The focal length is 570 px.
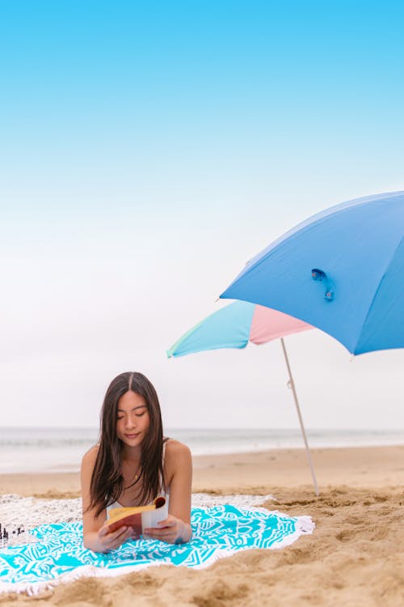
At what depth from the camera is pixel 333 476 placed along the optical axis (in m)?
9.70

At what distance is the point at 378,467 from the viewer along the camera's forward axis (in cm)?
1104

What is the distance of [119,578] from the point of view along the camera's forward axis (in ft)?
8.29

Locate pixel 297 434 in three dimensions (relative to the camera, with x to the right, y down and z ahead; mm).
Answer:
(4387, 5979, 26156)

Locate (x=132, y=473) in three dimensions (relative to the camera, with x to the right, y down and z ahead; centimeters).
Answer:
(-41, 101, 340)

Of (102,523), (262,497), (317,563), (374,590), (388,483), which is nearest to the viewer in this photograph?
(374,590)

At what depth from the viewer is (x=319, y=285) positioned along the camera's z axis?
3.21 m

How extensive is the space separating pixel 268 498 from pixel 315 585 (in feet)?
11.5

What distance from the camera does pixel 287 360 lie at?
5820 millimetres

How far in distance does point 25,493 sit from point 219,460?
627cm

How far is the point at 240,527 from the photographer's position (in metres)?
3.72

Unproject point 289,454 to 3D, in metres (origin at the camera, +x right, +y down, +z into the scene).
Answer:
(2.16, 3.71, 14.07)

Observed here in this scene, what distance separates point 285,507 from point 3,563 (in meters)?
2.76

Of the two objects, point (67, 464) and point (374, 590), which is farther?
point (67, 464)

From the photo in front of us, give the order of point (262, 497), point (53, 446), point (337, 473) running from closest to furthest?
point (262, 497), point (337, 473), point (53, 446)

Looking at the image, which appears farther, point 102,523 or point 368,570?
point 102,523

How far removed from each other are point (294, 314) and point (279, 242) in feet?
2.04

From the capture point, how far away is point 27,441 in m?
19.7

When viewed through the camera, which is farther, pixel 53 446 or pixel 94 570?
pixel 53 446

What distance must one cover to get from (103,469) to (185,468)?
0.48m

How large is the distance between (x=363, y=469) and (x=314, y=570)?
8.78 metres

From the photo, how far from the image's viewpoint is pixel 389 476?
31.1ft

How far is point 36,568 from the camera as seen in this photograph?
2879 mm
